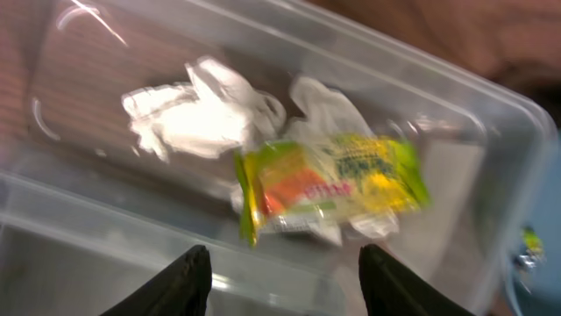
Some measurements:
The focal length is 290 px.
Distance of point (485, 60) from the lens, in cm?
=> 23
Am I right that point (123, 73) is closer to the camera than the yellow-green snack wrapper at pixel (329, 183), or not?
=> no
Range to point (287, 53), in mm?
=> 219
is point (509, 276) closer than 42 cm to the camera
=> yes
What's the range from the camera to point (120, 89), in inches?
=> 8
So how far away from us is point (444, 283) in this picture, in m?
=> 0.25
